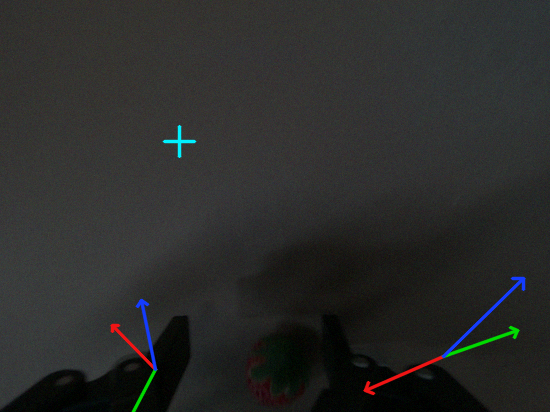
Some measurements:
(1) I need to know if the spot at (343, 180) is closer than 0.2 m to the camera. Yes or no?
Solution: yes
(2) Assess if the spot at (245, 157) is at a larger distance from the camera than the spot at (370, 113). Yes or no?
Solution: yes
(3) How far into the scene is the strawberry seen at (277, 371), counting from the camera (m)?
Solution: The strawberry seen at (277, 371) sits about 0.147 m away.
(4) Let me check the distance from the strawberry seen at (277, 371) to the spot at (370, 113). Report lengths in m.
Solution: Roughly 0.118 m in a straight line.
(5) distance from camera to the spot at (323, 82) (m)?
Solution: Somewhere near 0.139 m.
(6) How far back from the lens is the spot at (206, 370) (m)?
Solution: I'd say 0.185 m.
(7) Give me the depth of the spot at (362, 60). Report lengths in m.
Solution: 0.133 m, roughly.
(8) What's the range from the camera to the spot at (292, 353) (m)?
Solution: It's 0.153 m away.
